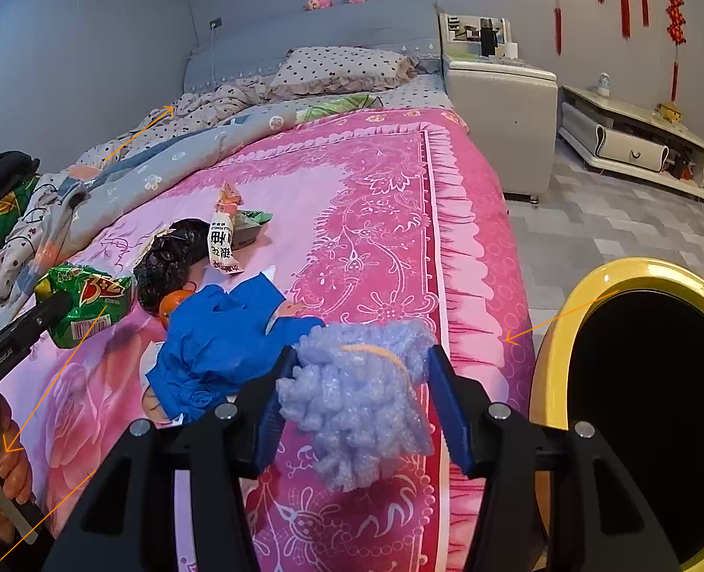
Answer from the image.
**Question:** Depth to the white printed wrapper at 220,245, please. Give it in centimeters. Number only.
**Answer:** 29.0

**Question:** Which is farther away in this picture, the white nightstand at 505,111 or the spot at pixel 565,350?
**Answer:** white nightstand at 505,111

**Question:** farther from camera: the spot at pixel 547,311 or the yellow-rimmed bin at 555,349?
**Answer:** spot at pixel 547,311

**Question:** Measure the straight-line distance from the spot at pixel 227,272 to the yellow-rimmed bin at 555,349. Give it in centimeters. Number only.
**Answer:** 28.7

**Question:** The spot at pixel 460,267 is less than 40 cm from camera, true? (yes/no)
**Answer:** yes

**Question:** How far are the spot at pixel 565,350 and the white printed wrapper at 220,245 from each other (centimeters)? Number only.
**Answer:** 30.8

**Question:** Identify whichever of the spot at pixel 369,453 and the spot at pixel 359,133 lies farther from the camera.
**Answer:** spot at pixel 359,133

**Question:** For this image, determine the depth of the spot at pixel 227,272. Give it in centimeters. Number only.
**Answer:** 28.9

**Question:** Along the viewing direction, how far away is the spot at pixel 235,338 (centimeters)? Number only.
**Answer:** 15.7

